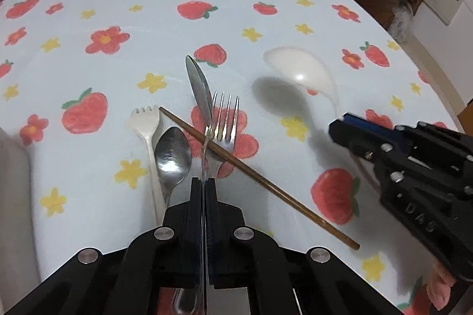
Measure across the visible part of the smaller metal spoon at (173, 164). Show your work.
Physical size ≈ 2.7 cm
Edges: (156, 168), (191, 161)
Size in the image = √((191 − 156)² + (168 − 161)²) = 36 px
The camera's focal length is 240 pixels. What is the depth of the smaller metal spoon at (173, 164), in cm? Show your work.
Distance = focal length × physical size / size in the image = 240 × 2.7 / 36 = 18.0 cm
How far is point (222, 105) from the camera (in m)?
0.221
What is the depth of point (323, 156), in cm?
19.7
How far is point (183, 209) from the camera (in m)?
0.100
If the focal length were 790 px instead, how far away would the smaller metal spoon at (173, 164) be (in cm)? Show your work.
Distance = focal length × physical size / size in the image = 790 × 2.7 / 36 = 59.2 cm
